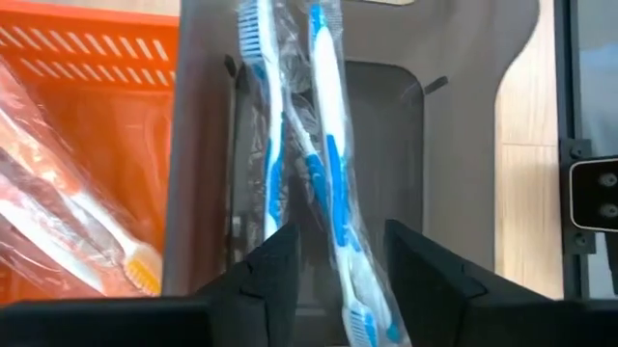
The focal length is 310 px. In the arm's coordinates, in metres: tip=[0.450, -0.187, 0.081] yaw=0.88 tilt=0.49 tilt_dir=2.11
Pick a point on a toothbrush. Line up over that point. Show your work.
Toothbrush: at (256, 19)
Spot straight below the gripper: (307, 223)
Error right in the picture ≈ -0.031 m
Error up in the picture ≈ 0.091 m
Picture right, in the arm's axes = (cos(yaw), sin(yaw)) = (cos(0.88), sin(0.88)) = (0.637, 0.771)
Picture up, in the arm's axes = (-sin(yaw), cos(yaw)) = (-0.771, 0.637)
Move = error right × picture right + error up × picture up = -0.031 × (0.637, 0.771) + 0.091 × (-0.771, 0.637) = (-0.090, 0.034) m
Target = tip + move = (0.450, -0.187) + (-0.090, 0.034) = (0.360, -0.153) m
Distance to move = √((-0.090)² + 0.034²) = 0.096 m
Lined up before the move (within 0.02 m)? 0.096 ≥ 0.02, so no
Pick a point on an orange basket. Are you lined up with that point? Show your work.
Orange basket: at (91, 57)
Spot straight below the gripper: (307, 223)
Error right in the picture ≈ -0.110 m
Error up in the picture ≈ 0.081 m
Picture right, in the arm's axes = (cos(yaw), sin(yaw)) = (cos(0.88), sin(0.88)) = (0.637, 0.771)
Picture up, in the arm's axes = (-sin(yaw), cos(yaw)) = (-0.771, 0.637)
Move = error right × picture right + error up × picture up = -0.110 × (0.637, 0.771) + 0.081 × (-0.771, 0.637) = (-0.133, -0.033) m
Target = tip + move = (0.450, -0.187) + (-0.133, -0.033) = (0.317, -0.220) m
Distance to move = √((-0.133)² + (-0.033)²) = 0.137 m
Lined up (within 0.02 m)? 0.137 ≥ 0.02, so no
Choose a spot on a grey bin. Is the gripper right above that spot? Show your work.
Grey bin: at (426, 43)
Spot straight below the gripper: (307, 223)
Error right in the picture ≈ 0.060 m
Error up in the picture ≈ 0.097 m
Picture right, in the arm's axes = (cos(yaw), sin(yaw)) = (cos(0.88), sin(0.88)) = (0.637, 0.771)
Picture up, in the arm's axes = (-sin(yaw), cos(yaw)) = (-0.771, 0.637)
Move = error right × picture right + error up × picture up = 0.060 × (0.637, 0.771) + 0.097 × (-0.771, 0.637) = (-0.037, 0.108) m
Target = tip + move = (0.450, -0.187) + (-0.037, 0.108) = (0.413, -0.079) m
Distance to move = √((-0.037)² + 0.108²) = 0.114 m
Lined up (within 0.02 m)? 0.114 ≥ 0.02, so no
